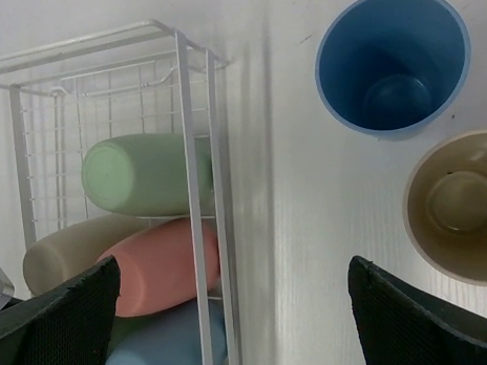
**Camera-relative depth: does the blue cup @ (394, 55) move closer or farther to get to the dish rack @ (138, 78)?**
Farther

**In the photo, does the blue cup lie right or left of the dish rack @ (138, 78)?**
Right

